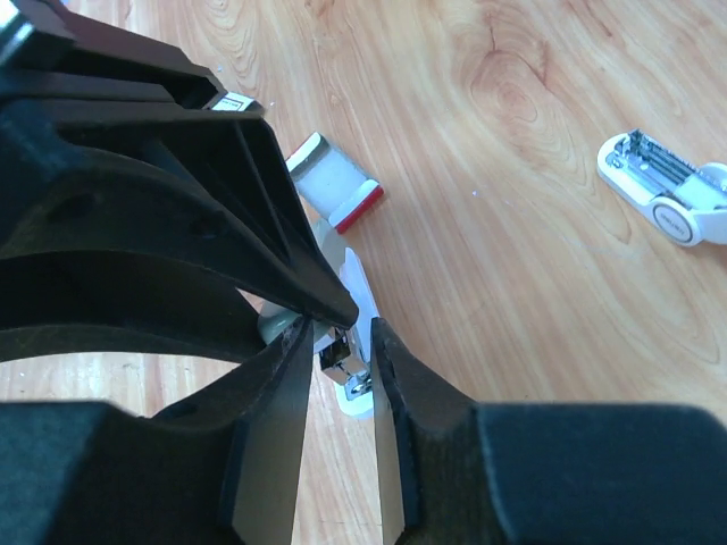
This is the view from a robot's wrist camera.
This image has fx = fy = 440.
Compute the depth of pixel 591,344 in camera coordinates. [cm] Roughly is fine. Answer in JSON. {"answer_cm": 20}
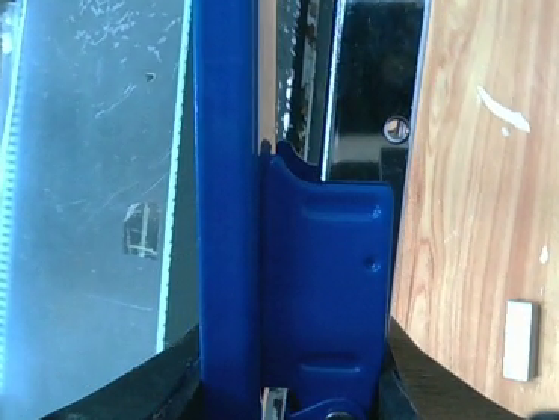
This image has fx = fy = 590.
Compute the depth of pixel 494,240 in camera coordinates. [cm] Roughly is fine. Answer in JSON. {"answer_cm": 27}
